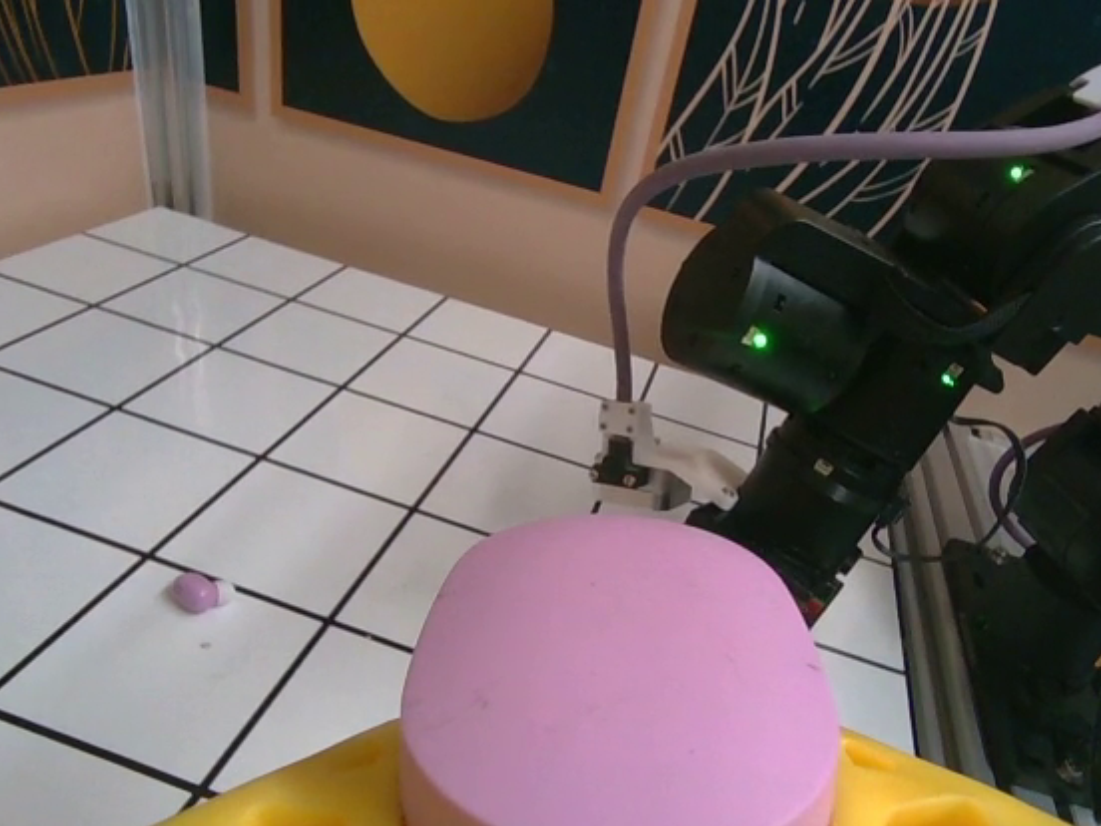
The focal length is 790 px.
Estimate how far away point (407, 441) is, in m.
0.52
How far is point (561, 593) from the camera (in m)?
0.08
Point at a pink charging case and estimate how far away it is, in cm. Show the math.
Location: (619, 719)
Edge pixels: (403, 737), (838, 737)
Apparent size = 838 - 403 = 435 px
Physical size ≈ 3.6 cm
Depth = focal length * physical size / apparent size = 790 * 3.6 / 435 = 6.5 cm
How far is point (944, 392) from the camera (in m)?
0.30
